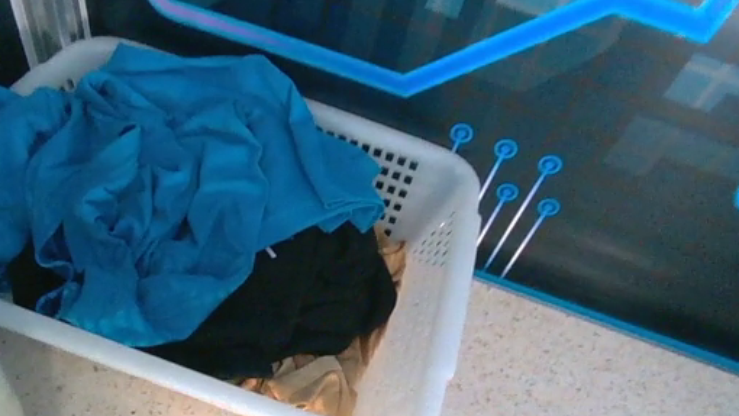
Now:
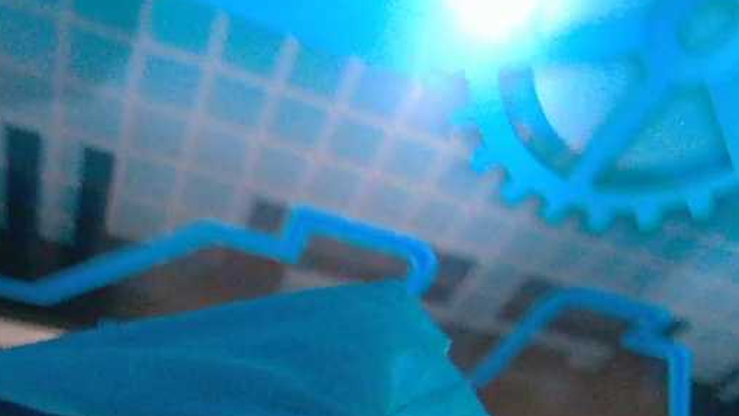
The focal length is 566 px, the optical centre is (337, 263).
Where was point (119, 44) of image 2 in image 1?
out of view
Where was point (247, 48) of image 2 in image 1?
out of view
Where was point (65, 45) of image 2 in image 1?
out of view
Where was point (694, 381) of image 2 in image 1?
out of view
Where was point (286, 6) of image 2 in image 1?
out of view
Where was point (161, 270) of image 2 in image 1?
[540, 55]
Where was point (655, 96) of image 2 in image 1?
out of view
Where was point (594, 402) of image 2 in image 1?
out of view
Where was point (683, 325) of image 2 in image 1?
out of view
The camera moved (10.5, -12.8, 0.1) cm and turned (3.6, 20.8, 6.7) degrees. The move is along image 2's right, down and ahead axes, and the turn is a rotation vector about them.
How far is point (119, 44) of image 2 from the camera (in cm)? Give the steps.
Match in image 1: out of view, so can't triangulate
Estimated depth ~ 29.5 cm
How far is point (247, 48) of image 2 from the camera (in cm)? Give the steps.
Match in image 1: out of view, so can't triangulate
Estimated depth ~ 30.0 cm
